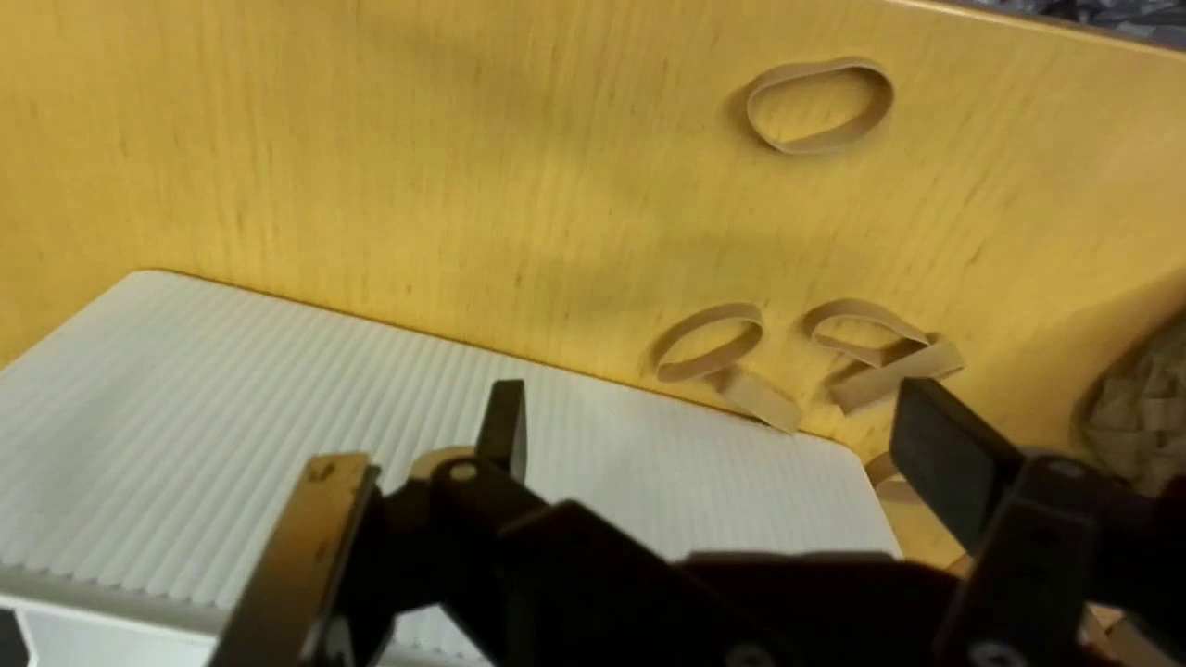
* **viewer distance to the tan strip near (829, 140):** 251 mm
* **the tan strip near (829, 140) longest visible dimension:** 51 mm
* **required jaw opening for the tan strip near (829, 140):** 32 mm
